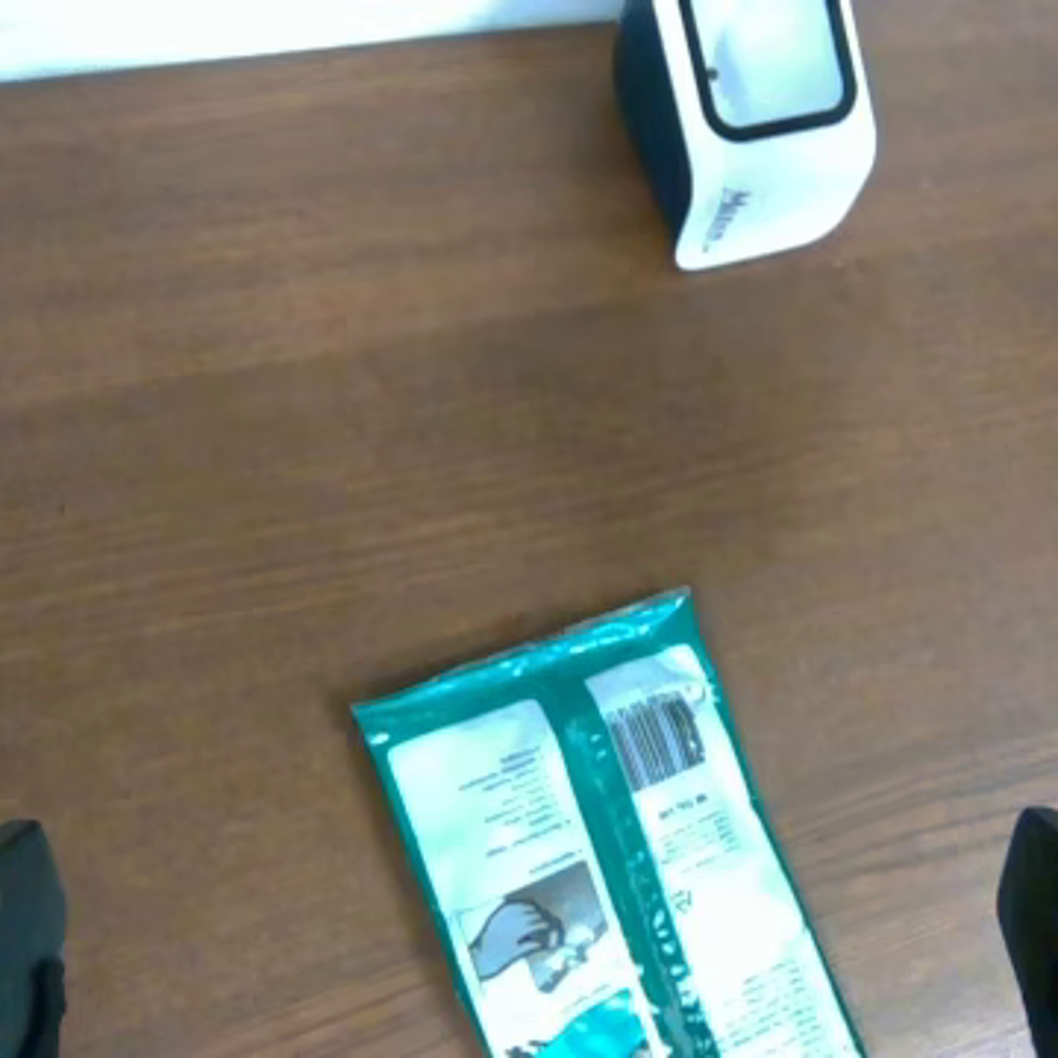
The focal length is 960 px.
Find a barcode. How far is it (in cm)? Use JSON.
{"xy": [656, 730], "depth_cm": 36.8}
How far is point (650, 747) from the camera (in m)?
0.366
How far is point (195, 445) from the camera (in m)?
0.382
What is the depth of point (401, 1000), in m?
0.343
